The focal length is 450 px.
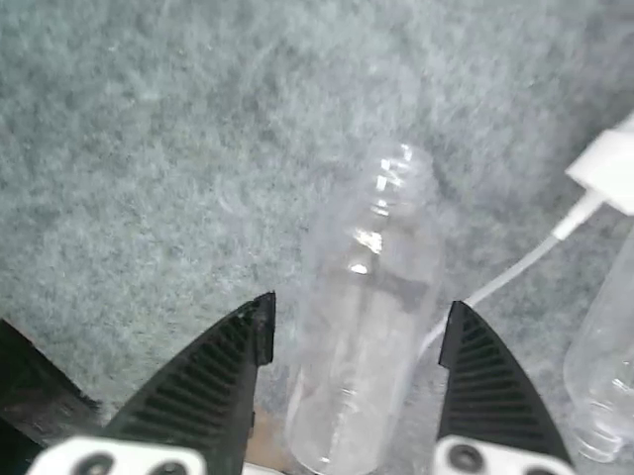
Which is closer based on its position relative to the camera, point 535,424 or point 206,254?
point 535,424

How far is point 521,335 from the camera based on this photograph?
180 mm

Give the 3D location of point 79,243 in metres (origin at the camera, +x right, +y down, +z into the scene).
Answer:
(-0.089, 0.002, 0.162)

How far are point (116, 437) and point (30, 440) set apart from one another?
0.549 feet

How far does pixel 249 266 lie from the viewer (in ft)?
0.541

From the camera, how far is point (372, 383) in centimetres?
18.9

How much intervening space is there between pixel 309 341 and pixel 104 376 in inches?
3.45

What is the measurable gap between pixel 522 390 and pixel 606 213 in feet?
0.323

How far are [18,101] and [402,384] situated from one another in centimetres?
17.4

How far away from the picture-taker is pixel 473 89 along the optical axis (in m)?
0.139

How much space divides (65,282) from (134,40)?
0.094 metres

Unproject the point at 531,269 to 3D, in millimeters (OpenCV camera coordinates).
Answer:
(76, 12, 168)

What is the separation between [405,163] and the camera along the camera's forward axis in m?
0.148

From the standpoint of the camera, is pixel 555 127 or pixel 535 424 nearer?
pixel 535 424

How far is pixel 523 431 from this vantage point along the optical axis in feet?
0.270

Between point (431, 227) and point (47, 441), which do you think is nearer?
point (431, 227)

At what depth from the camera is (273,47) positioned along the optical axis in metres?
0.133

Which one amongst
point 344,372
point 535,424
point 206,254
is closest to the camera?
point 535,424

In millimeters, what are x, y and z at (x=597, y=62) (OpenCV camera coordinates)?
(83, -54, 137)

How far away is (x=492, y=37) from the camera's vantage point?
13.3cm

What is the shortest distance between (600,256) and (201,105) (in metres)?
0.152

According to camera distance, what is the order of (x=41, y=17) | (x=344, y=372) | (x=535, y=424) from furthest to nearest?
(x=344, y=372), (x=41, y=17), (x=535, y=424)

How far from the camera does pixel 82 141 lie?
0.476ft
